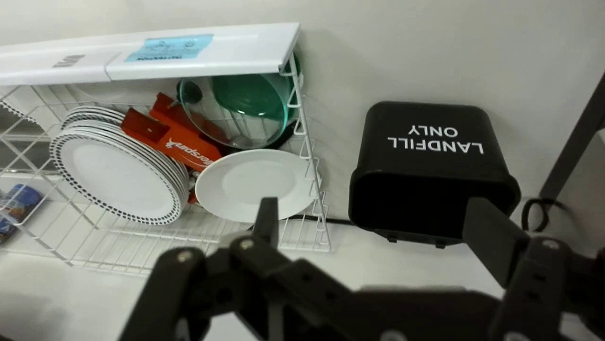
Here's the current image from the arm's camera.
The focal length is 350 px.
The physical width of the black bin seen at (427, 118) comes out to 17.7cm.
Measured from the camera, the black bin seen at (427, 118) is 46.9cm away.
